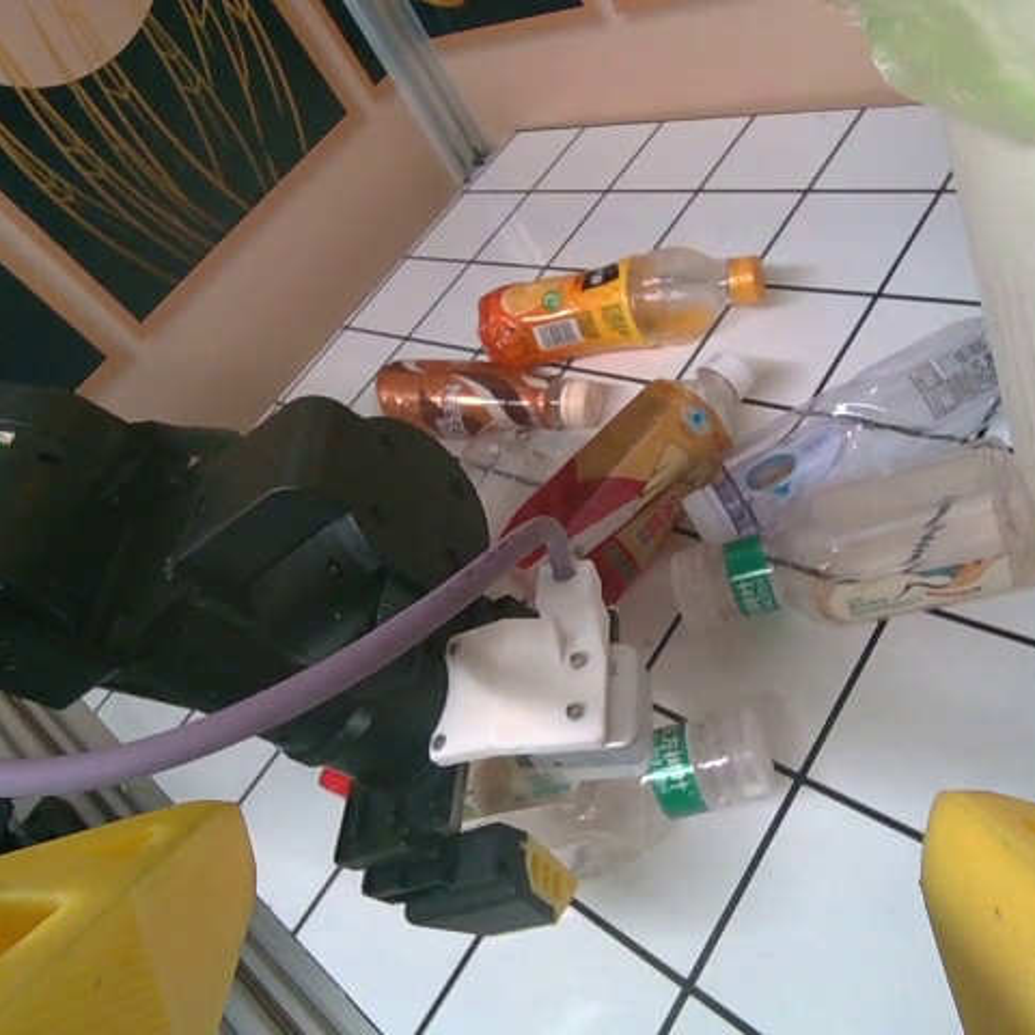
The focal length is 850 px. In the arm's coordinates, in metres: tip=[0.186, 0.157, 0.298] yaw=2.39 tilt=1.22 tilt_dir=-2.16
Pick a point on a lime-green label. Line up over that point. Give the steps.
Lime-green label: at (669, 777)
Going straight down, the gripper lands: below the picture
Error right in the picture ≈ -0.065 m
Error up in the picture ≈ 0.118 m
Picture right, in the arm's axes = (cos(yaw), sin(yaw)) = (cos(2.39), sin(2.39)) = (-0.731, 0.683)
Picture up, in the arm's axes = (-sin(yaw), cos(yaw)) = (-0.683, -0.731)
Move = error right * picture right + error up * picture up = -0.065 * (-0.731, 0.683) + 0.118 * (-0.683, -0.731) = (-0.033, -0.131) m
New position = tip + move = (0.186, 0.157) + (-0.033, -0.131) = (0.153, 0.026) m
Distance to move = sqrt((-0.033)^2 + (-0.131)^2) = 0.135 m
Lined up to begin with (within 0.02 m)? 0.135 >= 0.02, so no
